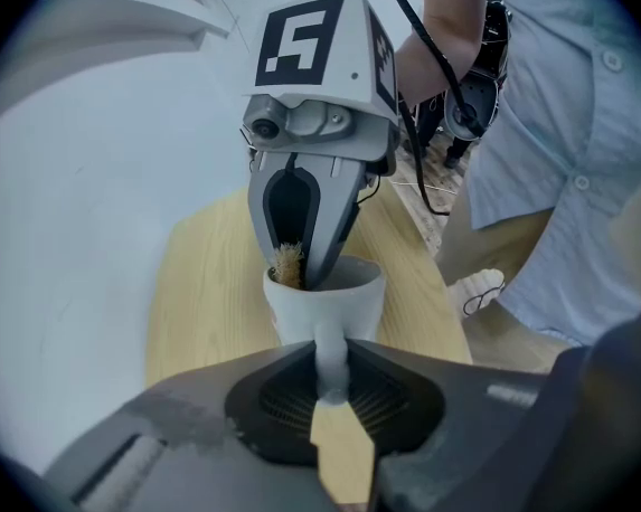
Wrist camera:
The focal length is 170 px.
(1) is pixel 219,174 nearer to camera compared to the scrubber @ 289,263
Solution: No
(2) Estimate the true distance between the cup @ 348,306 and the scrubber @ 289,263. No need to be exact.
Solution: 5 centimeters
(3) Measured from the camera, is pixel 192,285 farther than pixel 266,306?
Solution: Yes
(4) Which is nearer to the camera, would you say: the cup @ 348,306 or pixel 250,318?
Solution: The cup @ 348,306
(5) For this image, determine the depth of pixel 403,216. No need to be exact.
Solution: 24 centimeters
